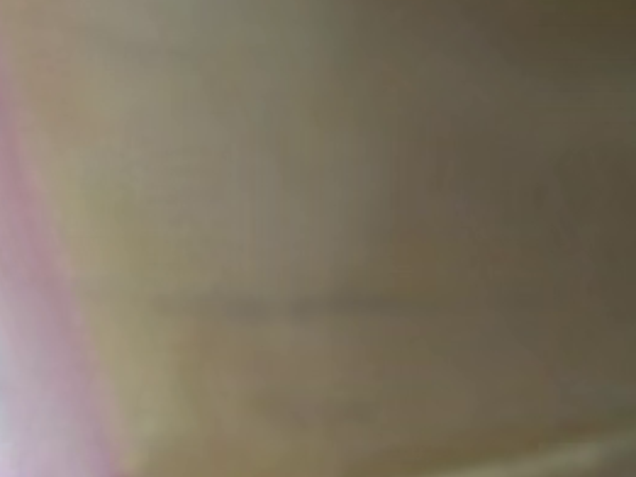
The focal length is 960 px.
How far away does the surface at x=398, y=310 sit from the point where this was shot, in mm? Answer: 45
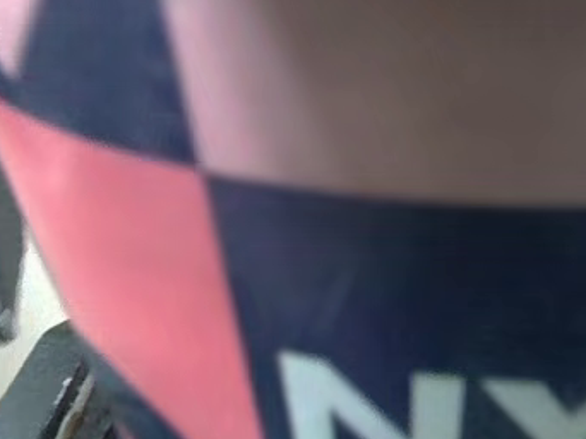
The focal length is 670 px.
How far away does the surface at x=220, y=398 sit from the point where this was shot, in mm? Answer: 51
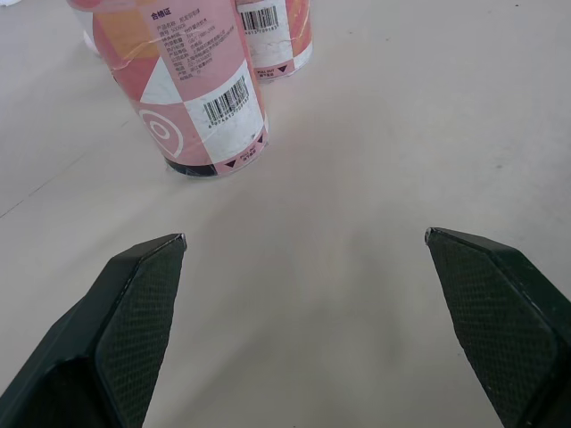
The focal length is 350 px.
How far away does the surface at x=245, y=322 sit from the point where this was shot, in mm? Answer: 133
